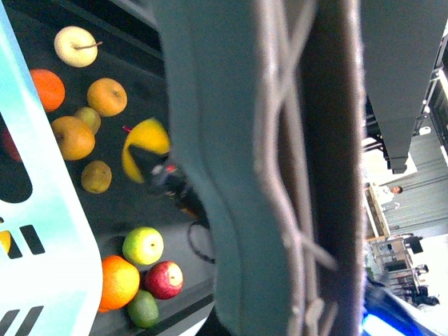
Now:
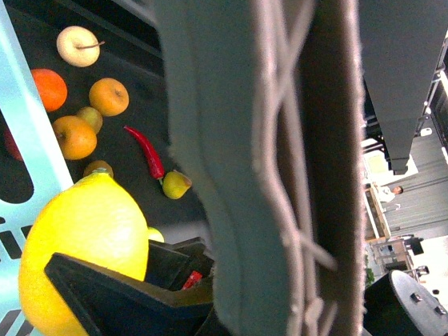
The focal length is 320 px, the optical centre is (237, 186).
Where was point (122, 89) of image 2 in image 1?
[120, 89]
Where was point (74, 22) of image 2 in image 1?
[72, 22]
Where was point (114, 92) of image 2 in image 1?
[112, 92]
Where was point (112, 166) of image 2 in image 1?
[110, 166]
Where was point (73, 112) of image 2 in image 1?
[71, 112]
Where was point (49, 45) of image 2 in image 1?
[47, 45]
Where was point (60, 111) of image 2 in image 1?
[58, 111]
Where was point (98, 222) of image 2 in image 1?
moved
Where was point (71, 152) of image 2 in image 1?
[70, 152]
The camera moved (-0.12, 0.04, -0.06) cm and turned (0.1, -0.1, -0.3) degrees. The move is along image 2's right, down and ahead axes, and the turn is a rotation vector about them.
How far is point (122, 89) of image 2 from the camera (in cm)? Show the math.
In image 1: (120, 89)
Lens distortion: small
Corrected for the turn = (120, 89) rotated by (-0.1, 0.1, 0.3) degrees = (121, 89)
Parallax in x = 121 − 122 = -1 px, too small to triangulate
Estimated depth ≈ 70.0 cm
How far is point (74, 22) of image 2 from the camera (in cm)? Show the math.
In image 1: (72, 22)
Lens distortion: small
Corrected for the turn = (72, 22) rotated by (-0.1, 0.1, 0.3) degrees = (74, 22)
Parallax in x = 74 − 74 = 0 px, too small to triangulate
Estimated depth ≈ 65.8 cm
